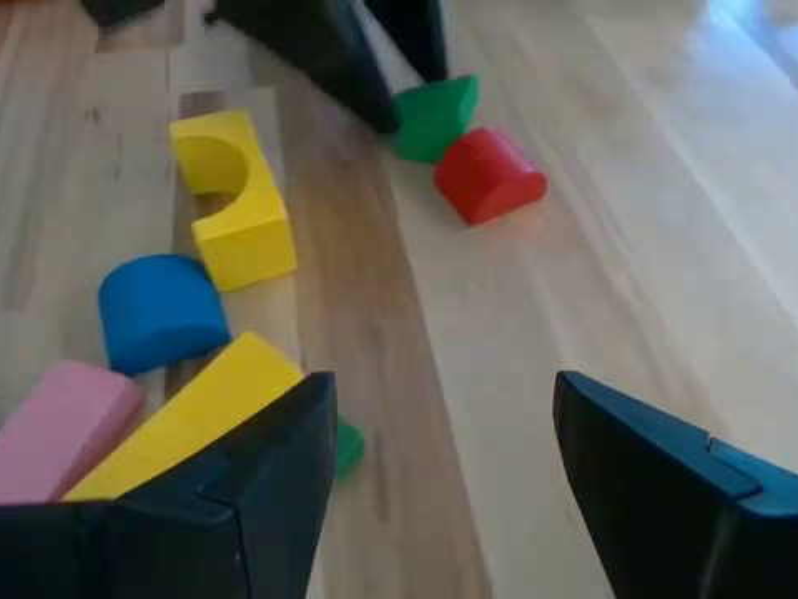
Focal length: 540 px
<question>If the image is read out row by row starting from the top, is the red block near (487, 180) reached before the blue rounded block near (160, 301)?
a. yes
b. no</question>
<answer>a.</answer>
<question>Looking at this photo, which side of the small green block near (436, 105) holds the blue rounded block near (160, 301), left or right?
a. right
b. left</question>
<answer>b.</answer>
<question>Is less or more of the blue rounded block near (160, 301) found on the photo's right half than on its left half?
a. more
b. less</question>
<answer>b.</answer>
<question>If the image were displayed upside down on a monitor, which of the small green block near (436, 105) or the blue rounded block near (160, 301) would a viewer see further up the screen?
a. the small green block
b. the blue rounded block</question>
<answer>b.</answer>
